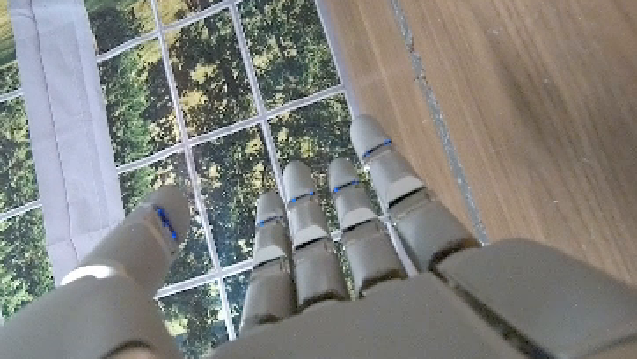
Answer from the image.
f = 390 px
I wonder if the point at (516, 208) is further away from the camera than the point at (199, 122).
no
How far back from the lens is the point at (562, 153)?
Estimated at 17.7 centimetres.
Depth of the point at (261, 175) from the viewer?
The camera is 58.6 centimetres from the point at (261, 175).
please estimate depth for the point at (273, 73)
Close to 61.7 centimetres.
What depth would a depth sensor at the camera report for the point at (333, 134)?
The depth is 59.0 centimetres.
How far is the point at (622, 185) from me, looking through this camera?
I'd estimate 15.0 centimetres.
